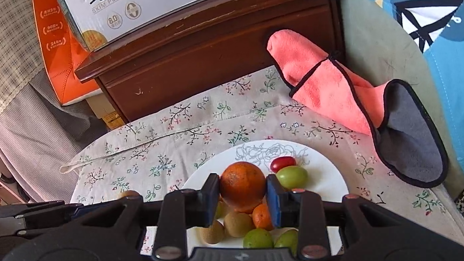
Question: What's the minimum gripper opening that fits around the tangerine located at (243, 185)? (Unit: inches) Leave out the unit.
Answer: 1.0

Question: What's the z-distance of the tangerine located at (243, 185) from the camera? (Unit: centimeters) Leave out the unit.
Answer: 13.1

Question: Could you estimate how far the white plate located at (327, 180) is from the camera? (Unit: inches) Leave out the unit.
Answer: 10.7

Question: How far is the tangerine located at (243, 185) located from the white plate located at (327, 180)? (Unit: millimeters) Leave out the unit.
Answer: 175

